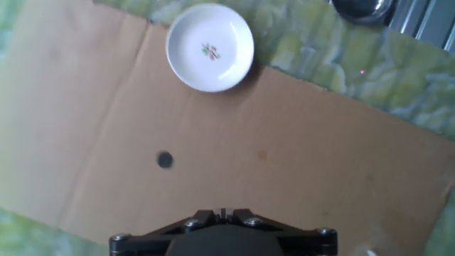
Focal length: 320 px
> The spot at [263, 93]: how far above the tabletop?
around 0.0 centimetres
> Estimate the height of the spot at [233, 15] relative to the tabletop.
around 1.7 centimetres
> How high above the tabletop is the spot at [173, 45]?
around 2.0 centimetres
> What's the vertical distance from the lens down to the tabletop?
around 39.6 centimetres
